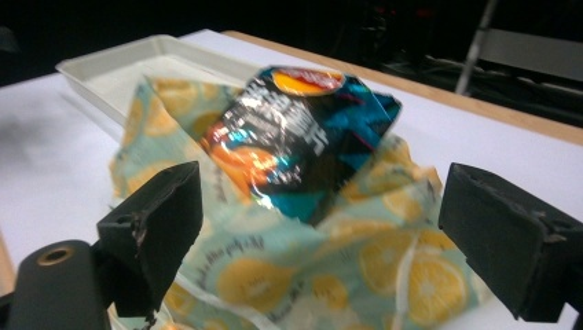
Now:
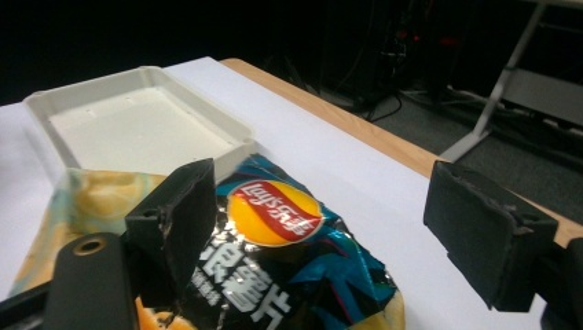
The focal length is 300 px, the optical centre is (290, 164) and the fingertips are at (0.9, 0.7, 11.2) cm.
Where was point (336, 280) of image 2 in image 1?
[358, 127]
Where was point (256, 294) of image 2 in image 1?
[305, 125]
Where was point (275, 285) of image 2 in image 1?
[316, 123]
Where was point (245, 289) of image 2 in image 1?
[297, 120]
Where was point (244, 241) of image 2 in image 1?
[291, 93]
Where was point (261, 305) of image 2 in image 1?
[309, 134]
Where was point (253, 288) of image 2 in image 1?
[303, 119]
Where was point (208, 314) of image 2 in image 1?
[272, 140]
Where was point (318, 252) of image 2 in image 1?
[343, 104]
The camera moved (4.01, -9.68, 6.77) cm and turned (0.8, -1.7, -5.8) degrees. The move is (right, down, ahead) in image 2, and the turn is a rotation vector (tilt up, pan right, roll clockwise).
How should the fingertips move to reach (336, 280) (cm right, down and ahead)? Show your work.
Same point in image 1: (358, 127)
Lens distortion: small
With the camera's turn undone = (358, 127) rotated by (-0.8, 1.7, 5.8) degrees = (371, 139)
Shift in y = 139 − 280 = -141 px
Pixels from centre = 139 − 164 = -25 px
Depth = (focal length × move down − pixels from centre × move ahead) / shift = (300 × (-9.68) − (-25) × 6.77) / (-141) = (-2904 − (-169.25)) / (-141) = -2734.75 / (-141) = 19.4 cm
Right of the camera = (x − centre x) × depth / focal length = (336 − 290) × 19.4 / 300 = 3.0 cm
Down from the camera = (y − centre y) × depth / focal length = (280 − 164) × 19.4 / 300 = 7.5 cm
From the fingertips = (right, down, depth) − fingertips = (3.0, 7.5, 19.4) − (0.9, 0.7, 11.2) = (2.1, 6.8, 8.2) cm
If I closed now, would that point be between the fingertips? no
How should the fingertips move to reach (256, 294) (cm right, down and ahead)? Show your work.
Same point in image 1: (305, 125)
Lens distortion: small
With the camera's turn undone = (305, 125) rotated by (-0.8, 1.7, 5.8) degrees = (318, 131)
Shift in y = 131 − 294 = -163 px
Pixels from centre = 131 − 164 = -33 px
Depth = (focal length × move down − pixels from centre × move ahead) / shift = (300 × (-9.68) − (-33) × 6.77) / (-163) = (-2904 − (-223.41)) / (-163) = -2680.59 / (-163) = 16.4 cm
Right of the camera = (x − centre x) × depth / focal length = (256 − 290) × 16.4 / 300 = -1.9 cm
Down from the camera = (y − centre y) × depth / focal length = (294 − 164) × 16.4 / 300 = 7.1 cm
From the fingertips = (right, down, depth) − fingertips = (-1.9, 7.1, 16.4) − (0.9, 0.7, 11.2) = (-2.8, 6.4, 5.2) cm
If I closed now, would that point be between the fingertips? no
